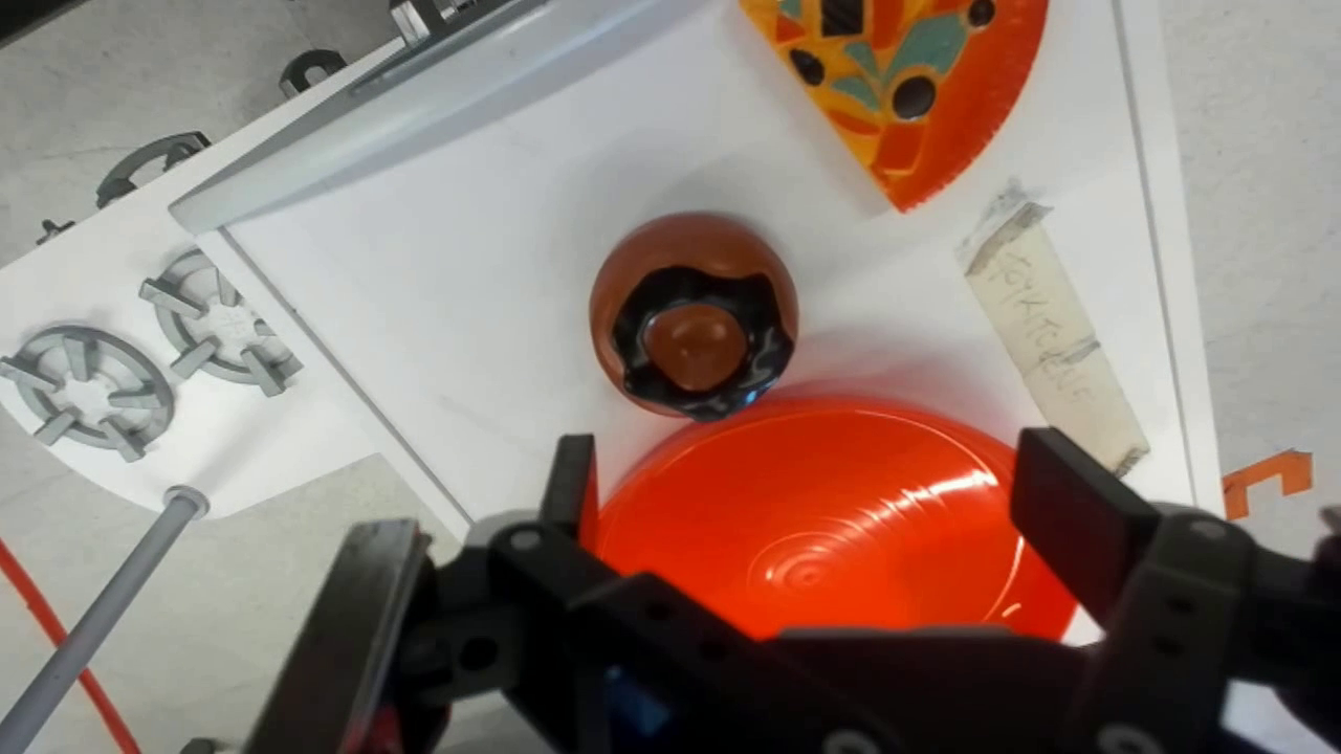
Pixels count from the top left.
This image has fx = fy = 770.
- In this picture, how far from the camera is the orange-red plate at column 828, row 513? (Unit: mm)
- 278 mm
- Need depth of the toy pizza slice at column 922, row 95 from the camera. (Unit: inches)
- 7.3 in
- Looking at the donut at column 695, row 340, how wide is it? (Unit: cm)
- 5.8 cm
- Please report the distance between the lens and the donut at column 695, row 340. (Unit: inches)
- 8.1 in
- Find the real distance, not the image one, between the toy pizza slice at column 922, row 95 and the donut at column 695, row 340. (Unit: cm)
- 8.2 cm
